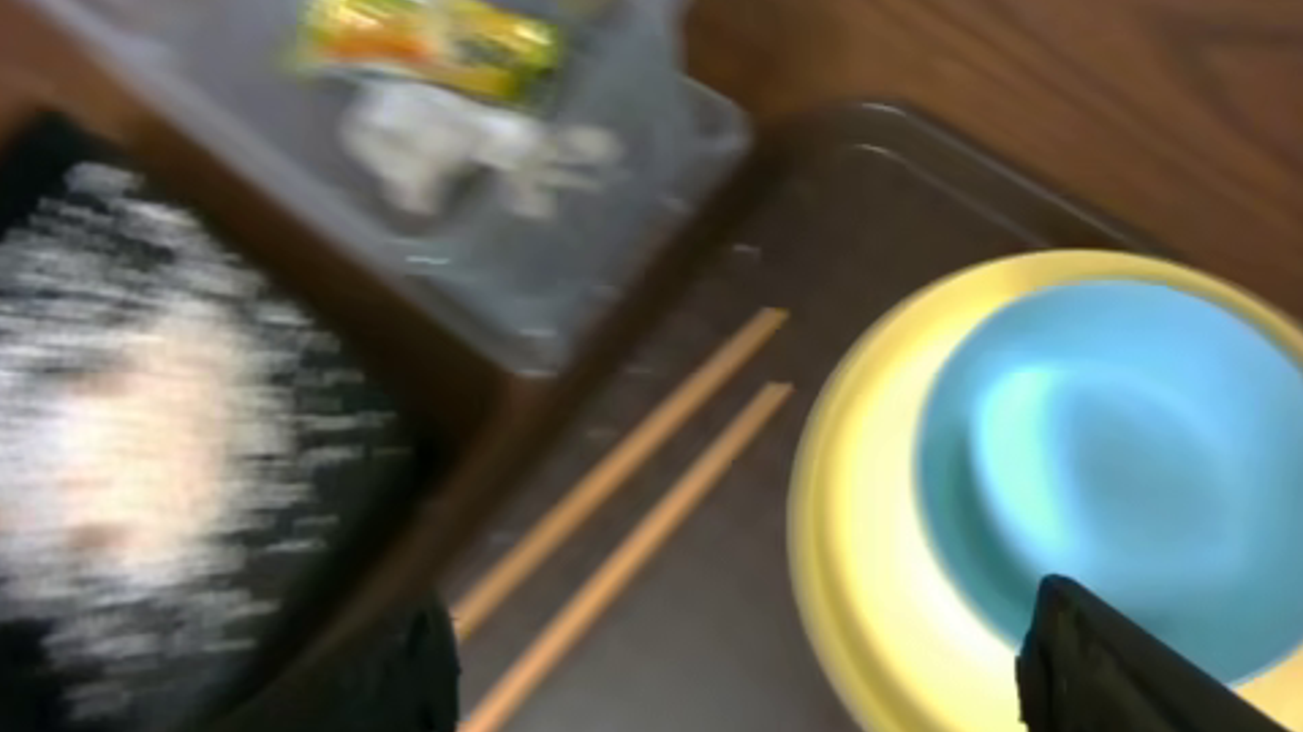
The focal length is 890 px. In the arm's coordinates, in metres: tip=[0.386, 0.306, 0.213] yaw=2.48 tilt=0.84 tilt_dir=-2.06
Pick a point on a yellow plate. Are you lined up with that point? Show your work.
Yellow plate: at (915, 657)
Where the gripper would land if lowered vertically: (847, 689)
Offset right in the picture ≈ 0.021 m
Offset up in the picture ≈ 0.010 m
Picture right, in the arm's axes = (cos(yaw), sin(yaw)) = (cos(2.48), sin(2.48)) = (-0.789, 0.614)
Picture up, in the arm's axes = (-sin(yaw), cos(yaw)) = (-0.614, -0.789)
Move = offset right × picture right + offset up × picture up = 0.021 × (-0.789, 0.614) + 0.010 × (-0.614, -0.789) = (-0.023, 0.005) m
Target = tip + move = (0.386, 0.306) + (-0.023, 0.005) = (0.363, 0.311) m
Length of the move = √((-0.023)² + 0.005²) = 0.024 m
Lined up (within 0.02 m)? 0.024 ≥ 0.02, so no
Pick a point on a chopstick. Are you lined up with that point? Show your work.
Chopstick: at (607, 583)
Where the gripper would land if lowered vertically: (847, 689)
Offset right in the picture ≈ -0.083 m
Offset up in the picture ≈ 0.035 m
Picture right, in the arm's axes = (cos(yaw), sin(yaw)) = (cos(2.48), sin(2.48)) = (-0.789, 0.614)
Picture up, in the arm's axes = (-sin(yaw), cos(yaw)) = (-0.614, -0.789)
Move = offset right × picture right + offset up × picture up = -0.083 × (-0.789, 0.614) + 0.035 × (-0.614, -0.789) = (0.044, -0.079) m
Target = tip + move = (0.386, 0.306) + (0.044, -0.079) = (0.430, 0.227) m
Length of the move = √(0.044² + (-0.079)²) = 0.090 m
Lined up (within 0.02 m)? 0.090 ≥ 0.02, so no
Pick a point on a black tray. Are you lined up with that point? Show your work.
Black tray: at (686, 730)
Where the gripper would land if lowered vertically: (847, 689)
Offset right in the picture ≈ -0.055 m
Offset up in the picture ≈ -0.012 m
Picture right, in the arm's axes = (cos(yaw), sin(yaw)) = (cos(2.48), sin(2.48)) = (-0.789, 0.614)
Picture up, in the arm's axes = (-sin(yaw), cos(yaw)) = (-0.614, -0.789)
Move = offset right × picture right + offset up × picture up = -0.055 × (-0.789, 0.614) + (-0.012) × (-0.614, -0.789) = (0.051, -0.024) m
Target = tip + move = (0.386, 0.306) + (0.051, -0.024) = (0.437, 0.282) m
Length of the move = √(0.051² + (-0.024)²) = 0.056 m
Lined up (within 0.02 m)? 0.056 ≥ 0.02, so no
